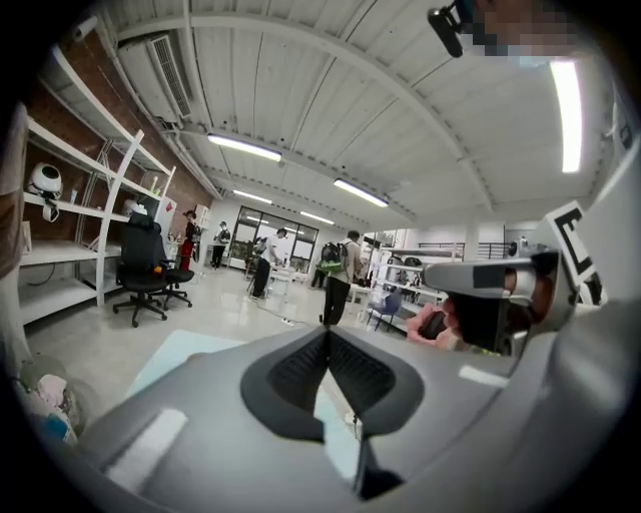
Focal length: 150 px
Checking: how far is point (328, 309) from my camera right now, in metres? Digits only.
2.226
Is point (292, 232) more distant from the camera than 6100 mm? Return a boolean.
False
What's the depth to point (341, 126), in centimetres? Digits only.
160.1
